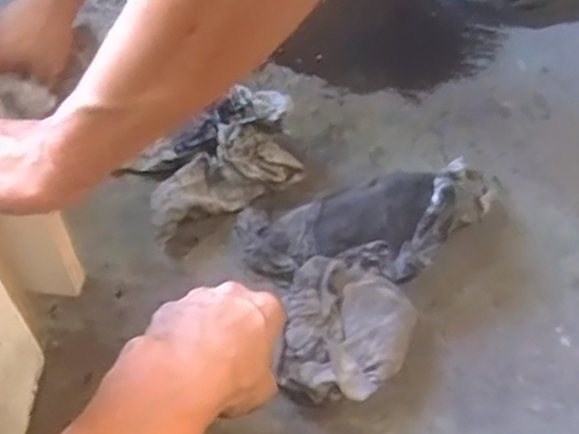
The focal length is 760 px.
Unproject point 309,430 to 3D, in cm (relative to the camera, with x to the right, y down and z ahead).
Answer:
(1.6, 17.4, 61.7)

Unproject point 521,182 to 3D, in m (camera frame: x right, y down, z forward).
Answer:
(0.229, -0.034, 0.742)

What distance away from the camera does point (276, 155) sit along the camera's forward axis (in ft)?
2.340

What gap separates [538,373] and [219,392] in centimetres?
36.1

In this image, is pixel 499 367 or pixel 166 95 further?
pixel 499 367

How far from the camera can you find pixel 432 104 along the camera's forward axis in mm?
807

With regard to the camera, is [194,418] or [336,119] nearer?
[194,418]

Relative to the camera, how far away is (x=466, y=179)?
683mm

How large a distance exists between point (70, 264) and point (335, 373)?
0.719 ft

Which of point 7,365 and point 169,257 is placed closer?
point 7,365

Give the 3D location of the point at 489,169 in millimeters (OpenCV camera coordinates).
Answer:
(204, -48, 767)

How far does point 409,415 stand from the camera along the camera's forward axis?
62.2 cm

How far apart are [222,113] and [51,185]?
0.844 feet

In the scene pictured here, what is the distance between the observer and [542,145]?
2.488 feet

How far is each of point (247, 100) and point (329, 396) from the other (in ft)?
0.933

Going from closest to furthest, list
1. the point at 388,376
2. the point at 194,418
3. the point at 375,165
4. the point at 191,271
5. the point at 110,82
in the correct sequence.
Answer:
the point at 194,418
the point at 110,82
the point at 388,376
the point at 191,271
the point at 375,165

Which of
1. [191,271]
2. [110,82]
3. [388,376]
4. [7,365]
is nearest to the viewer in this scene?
[110,82]

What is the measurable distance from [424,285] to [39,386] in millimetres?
339

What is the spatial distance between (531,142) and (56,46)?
47.5 cm

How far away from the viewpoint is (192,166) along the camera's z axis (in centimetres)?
70.8

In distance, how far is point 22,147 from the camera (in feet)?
1.649

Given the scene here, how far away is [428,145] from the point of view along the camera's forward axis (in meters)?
0.777

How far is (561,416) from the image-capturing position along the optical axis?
62.6 cm
